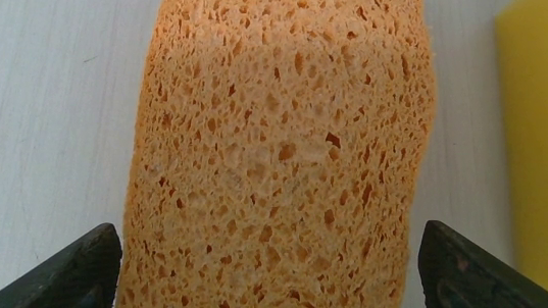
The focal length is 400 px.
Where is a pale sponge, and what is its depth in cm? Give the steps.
Location: (286, 108)
Endpoints: (139, 106), (426, 143)
Size in the image = √((426 - 139)² + (143 - 106)²) = 289 px
True size ≈ 6.2 cm
Depth = focal length · true size / size in the image = 400 · 6.2 / 289 = 8.6 cm
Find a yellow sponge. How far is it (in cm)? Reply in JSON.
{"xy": [540, 29], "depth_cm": 10.5}
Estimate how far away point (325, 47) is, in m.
0.089
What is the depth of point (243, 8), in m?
0.094
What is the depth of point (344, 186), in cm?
8.1
